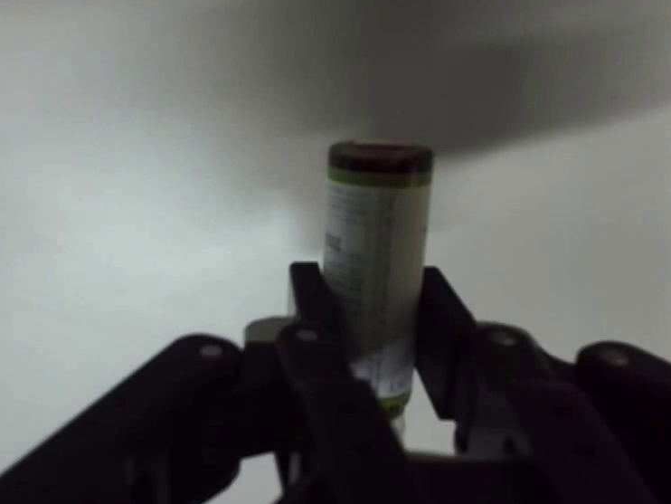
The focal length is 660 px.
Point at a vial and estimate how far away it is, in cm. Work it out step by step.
Location: (380, 223)
Endpoints: (327, 283), (419, 290)
Span in the image = sqrt((419 - 327)**2 + (290 - 283)**2) = 92 px
True span ~ 2.2 cm
Distance = focal length * true span / span in the image = 660 * 2.2 / 92 = 15.8 cm
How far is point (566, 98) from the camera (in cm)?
22.5
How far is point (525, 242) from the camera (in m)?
0.24
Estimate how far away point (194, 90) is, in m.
0.23
